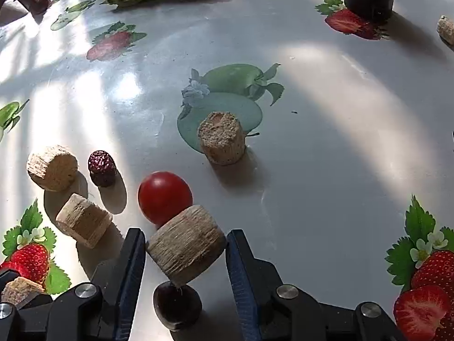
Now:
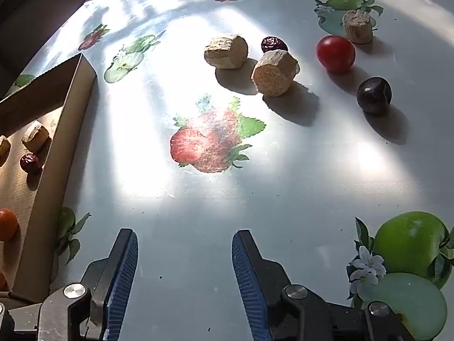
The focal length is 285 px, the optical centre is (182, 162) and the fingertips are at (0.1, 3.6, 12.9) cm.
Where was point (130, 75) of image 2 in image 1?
out of view
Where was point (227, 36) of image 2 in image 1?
[44, 157]
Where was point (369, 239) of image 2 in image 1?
out of view
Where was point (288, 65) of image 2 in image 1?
[90, 222]
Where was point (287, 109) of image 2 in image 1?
[97, 267]
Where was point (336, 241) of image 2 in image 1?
out of view
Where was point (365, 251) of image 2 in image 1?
out of view
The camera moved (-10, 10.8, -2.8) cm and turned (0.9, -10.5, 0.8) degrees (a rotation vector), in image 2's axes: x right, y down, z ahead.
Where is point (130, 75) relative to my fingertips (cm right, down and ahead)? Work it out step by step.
In image 1: out of view, so can't triangulate
Estimated depth ≈ 32.0 cm
Right of the camera ≈ -6.2 cm
Down from the camera ≈ -10.3 cm
From the fingertips = (right, down, depth) - fingertips = (-6.2, -10.3, 32.0) - (0.1, 3.6, 12.9) = (-6.3, -13.9, 19.1) cm
Between the fingers? no
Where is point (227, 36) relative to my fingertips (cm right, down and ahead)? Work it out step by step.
In image 1: (44, 157)
Lens distortion: too large to triangulate
Estimated depth ≈ 22.6 cm
Right of the camera ≈ 3.9 cm
Down from the camera ≈ -10.8 cm
From the fingertips = (right, down, depth) - fingertips = (3.9, -10.8, 22.6) - (0.1, 3.6, 12.9) = (3.8, -14.4, 9.7) cm
Between the fingers? no
